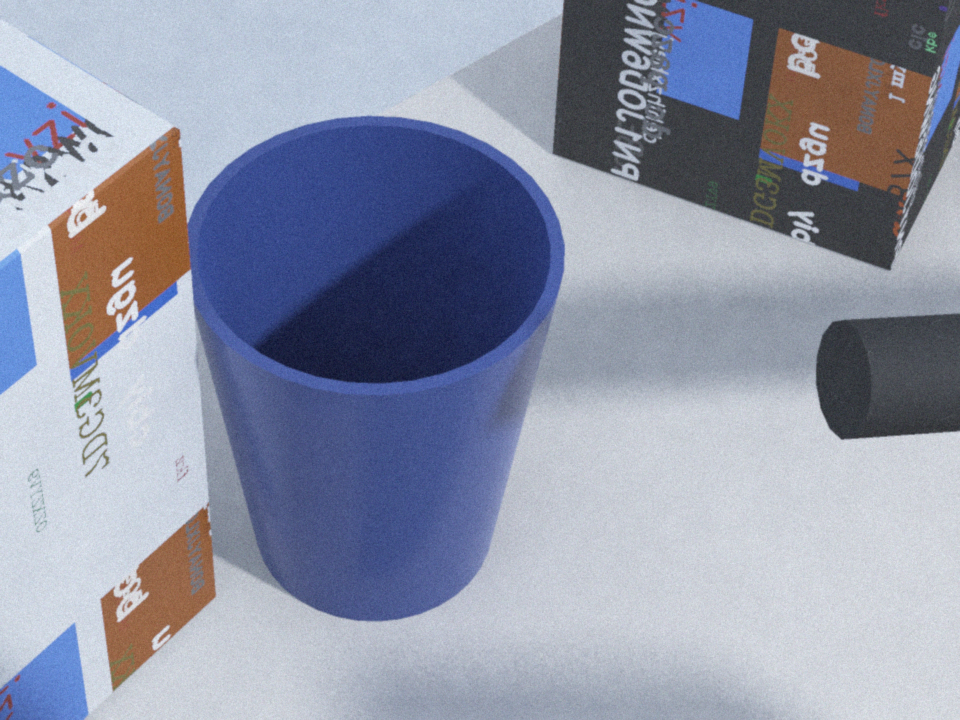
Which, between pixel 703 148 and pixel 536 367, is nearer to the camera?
pixel 536 367

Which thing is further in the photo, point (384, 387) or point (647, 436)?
point (647, 436)

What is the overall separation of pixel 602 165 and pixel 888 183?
0.263 ft

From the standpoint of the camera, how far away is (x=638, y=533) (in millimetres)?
622

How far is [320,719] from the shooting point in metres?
0.586

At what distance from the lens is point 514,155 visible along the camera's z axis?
2.306 feet

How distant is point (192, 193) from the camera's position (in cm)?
180.6

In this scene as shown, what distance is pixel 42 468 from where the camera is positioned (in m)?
0.515

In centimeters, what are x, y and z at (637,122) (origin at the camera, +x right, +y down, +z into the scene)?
(4.0, -6.1, 68.0)

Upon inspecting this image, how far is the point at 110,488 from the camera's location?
0.540 m

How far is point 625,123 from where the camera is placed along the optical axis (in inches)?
26.87

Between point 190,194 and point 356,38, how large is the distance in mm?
193

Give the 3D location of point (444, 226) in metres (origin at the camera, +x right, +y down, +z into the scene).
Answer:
(-0.008, -0.030, 0.588)

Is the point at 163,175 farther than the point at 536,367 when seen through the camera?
No

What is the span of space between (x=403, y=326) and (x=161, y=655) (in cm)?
9.3

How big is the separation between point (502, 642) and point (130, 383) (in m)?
0.121

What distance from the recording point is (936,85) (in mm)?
639

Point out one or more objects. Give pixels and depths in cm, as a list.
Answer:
- cup [376,303]: 60.8 cm
